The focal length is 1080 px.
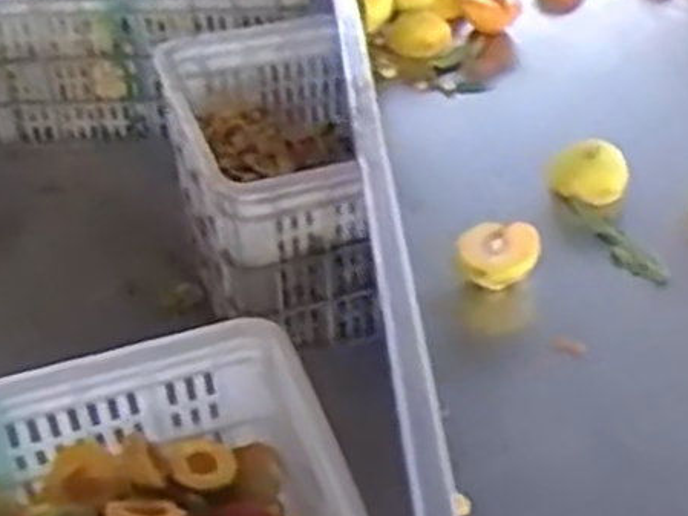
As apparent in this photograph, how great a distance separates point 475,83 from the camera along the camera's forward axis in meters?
1.09

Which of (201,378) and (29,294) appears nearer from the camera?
(201,378)

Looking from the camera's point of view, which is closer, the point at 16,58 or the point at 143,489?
the point at 143,489

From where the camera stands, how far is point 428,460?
24.67 inches

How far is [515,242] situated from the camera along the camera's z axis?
81.3 cm

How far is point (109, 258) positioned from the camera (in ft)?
4.90

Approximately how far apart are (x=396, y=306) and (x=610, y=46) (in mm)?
550

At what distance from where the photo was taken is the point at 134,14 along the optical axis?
62.20 inches

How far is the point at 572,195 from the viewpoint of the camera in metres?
0.89

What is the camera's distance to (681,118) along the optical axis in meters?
1.03

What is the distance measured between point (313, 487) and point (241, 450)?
7.9 centimetres

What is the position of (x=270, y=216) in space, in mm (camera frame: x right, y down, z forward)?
(-81, -46, 1201)

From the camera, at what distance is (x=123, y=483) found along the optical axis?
3.091 ft

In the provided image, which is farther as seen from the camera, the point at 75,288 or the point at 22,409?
the point at 75,288

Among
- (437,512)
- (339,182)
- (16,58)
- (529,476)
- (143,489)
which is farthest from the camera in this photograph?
(16,58)

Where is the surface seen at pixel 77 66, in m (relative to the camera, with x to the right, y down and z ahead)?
(-0.397, -0.286, 1.624)

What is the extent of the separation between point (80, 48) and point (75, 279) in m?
0.36

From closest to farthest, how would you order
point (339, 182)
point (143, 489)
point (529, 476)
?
point (529, 476), point (143, 489), point (339, 182)

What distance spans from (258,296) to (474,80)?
35.3 cm

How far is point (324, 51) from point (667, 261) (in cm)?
68.7

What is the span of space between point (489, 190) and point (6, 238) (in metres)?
0.82

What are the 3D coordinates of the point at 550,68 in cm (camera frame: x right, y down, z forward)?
(21.2, -19.4, 109.9)

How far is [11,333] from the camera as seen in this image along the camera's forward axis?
147.5 cm
